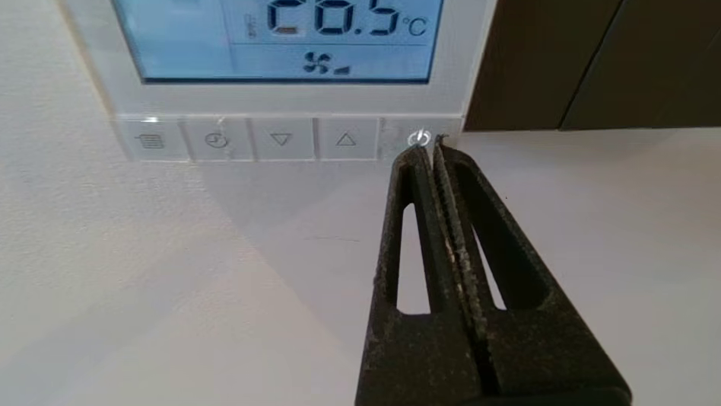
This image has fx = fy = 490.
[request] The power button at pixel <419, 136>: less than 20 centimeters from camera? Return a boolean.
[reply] True
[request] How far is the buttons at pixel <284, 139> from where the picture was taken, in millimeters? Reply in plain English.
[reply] The camera is separated from the buttons at pixel <284, 139> by 118 millimeters.
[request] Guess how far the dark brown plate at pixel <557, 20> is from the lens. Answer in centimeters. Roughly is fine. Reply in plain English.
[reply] The camera is separated from the dark brown plate at pixel <557, 20> by 11 centimeters.
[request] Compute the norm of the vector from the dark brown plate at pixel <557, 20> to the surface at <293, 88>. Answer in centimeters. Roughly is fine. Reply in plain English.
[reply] As the crow flies, the dark brown plate at pixel <557, 20> to the surface at <293, 88> is 6 centimeters.
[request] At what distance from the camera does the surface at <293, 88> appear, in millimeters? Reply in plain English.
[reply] The distance from the camera to the surface at <293, 88> is 106 millimeters.
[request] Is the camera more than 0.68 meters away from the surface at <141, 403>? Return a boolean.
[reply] False
